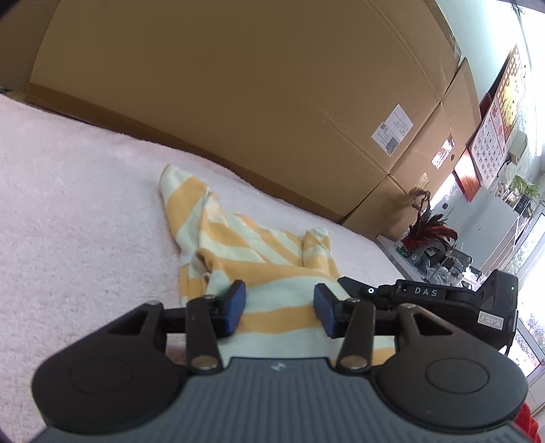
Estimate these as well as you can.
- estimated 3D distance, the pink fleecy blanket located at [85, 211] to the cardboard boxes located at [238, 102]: 252 mm
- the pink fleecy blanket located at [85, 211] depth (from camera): 148 mm
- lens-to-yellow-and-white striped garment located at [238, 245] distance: 207 mm
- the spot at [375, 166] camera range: 485 mm
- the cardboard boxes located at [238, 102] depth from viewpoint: 321 mm
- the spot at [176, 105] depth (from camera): 294 mm
